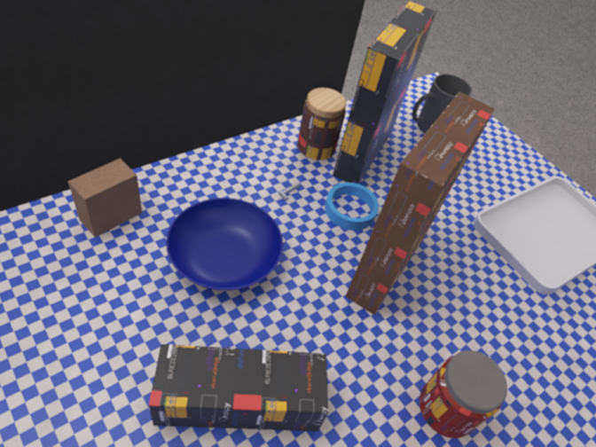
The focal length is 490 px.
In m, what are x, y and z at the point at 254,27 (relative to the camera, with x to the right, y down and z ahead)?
(-0.106, -0.477, 1.203)

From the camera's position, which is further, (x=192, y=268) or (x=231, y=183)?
(x=231, y=183)

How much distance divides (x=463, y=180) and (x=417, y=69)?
1.951 m

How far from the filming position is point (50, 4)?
0.908 metres

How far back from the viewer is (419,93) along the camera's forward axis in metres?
1.156

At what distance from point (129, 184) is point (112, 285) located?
0.488ft

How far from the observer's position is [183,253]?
0.756 m

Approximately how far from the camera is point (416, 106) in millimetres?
1004

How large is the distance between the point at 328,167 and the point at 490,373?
1.603 feet

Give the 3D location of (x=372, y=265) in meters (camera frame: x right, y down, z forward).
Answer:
(0.104, 0.058, 0.680)

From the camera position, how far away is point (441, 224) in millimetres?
893

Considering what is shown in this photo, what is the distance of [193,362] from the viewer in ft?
1.944

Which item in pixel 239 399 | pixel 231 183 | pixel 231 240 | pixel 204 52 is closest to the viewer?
pixel 239 399

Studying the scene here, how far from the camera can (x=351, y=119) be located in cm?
82.5

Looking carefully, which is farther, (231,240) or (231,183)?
(231,183)

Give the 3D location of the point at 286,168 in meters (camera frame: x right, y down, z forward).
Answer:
(-0.022, -0.102, 0.926)

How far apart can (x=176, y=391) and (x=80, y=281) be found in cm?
25.3

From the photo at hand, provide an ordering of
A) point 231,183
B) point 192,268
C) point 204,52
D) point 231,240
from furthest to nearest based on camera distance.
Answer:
point 204,52, point 231,183, point 231,240, point 192,268

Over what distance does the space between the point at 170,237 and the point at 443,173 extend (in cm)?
41.2

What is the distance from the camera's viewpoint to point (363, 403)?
2.168ft

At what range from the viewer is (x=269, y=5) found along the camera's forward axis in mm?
1184

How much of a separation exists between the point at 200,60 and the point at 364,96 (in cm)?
55.2
